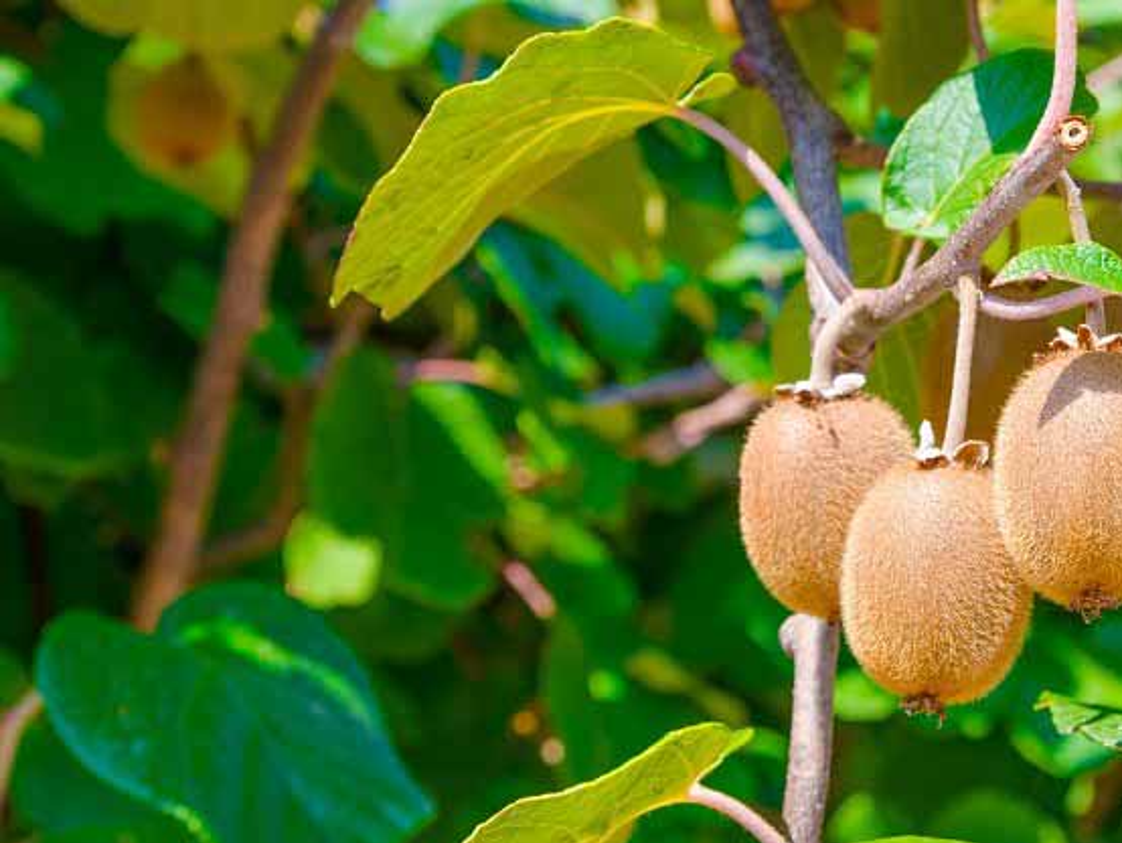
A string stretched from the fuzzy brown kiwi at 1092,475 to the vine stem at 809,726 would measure 10 centimetres.
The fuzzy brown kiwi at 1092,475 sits 63 centimetres from the camera.
